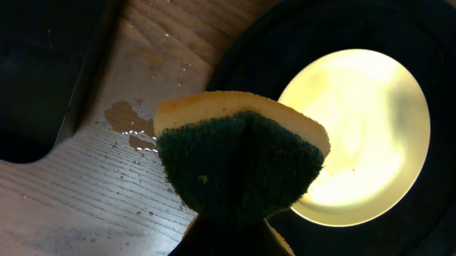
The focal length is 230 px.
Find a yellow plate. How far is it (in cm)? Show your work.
Location: (355, 91)
Edges: (346, 50), (368, 220)
Apparent size = sqrt((368 - 346)**2 + (220 - 50)**2) = 171 px
Actual size ~ 19.8 cm
Depth = focal length * actual size / apparent size = 230 * 19.8 / 171 = 26.6 cm
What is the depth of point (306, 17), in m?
0.233
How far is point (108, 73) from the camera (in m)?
0.215
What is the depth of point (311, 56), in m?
0.240
